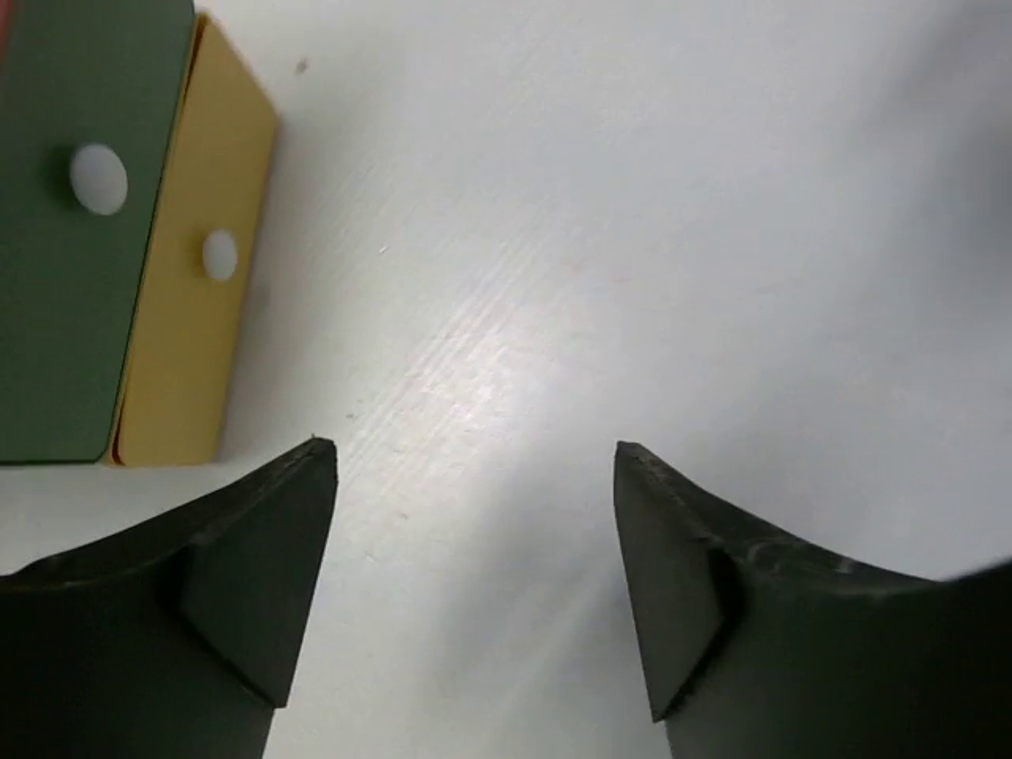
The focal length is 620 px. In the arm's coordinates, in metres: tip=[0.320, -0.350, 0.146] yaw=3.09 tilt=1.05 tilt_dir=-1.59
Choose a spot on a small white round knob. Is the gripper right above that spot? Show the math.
Small white round knob: at (100, 182)
Spot straight below the gripper: (506, 470)
Gap right in the image ≈ -0.123 m
Gap up in the image ≈ 0.089 m
Image right, in the arm's axes = (cos(yaw), sin(yaw)) = (cos(3.09), sin(3.09)) = (-0.999, 0.052)
Image up, in the arm's axes = (-sin(yaw), cos(yaw)) = (-0.052, -0.999)
Move = gap right × image right + gap up × image up = -0.123 × (-0.999, 0.052) + 0.089 × (-0.052, -0.999) = (0.118, -0.095) m
Goal = tip + move = (0.320, -0.350) + (0.118, -0.095) = (0.438, -0.445) m
Length of the move = √(0.118² + (-0.095)²) = 0.151 m
Lined up (within 0.02 m)? 0.151 ≥ 0.02, so no
